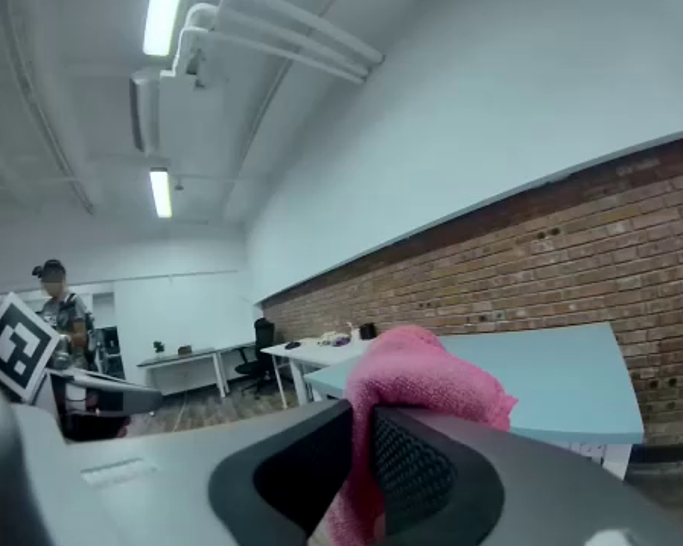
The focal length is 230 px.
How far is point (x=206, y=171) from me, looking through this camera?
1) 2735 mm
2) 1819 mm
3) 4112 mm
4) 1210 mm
1) 2735 mm

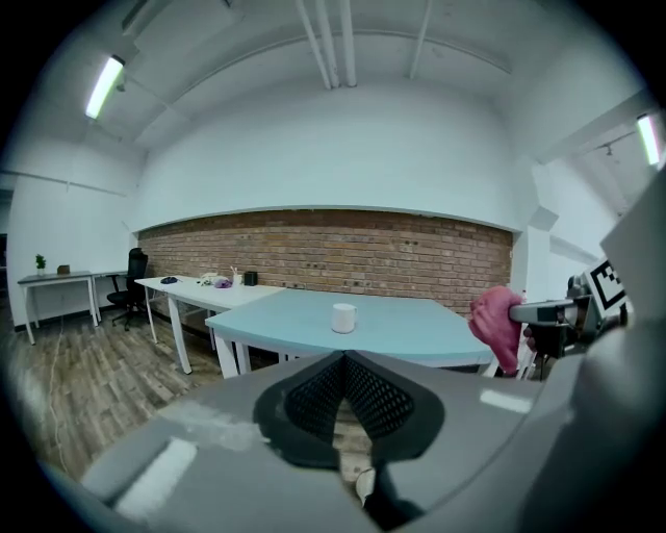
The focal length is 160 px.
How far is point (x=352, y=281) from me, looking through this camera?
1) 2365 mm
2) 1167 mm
2) 1167 mm

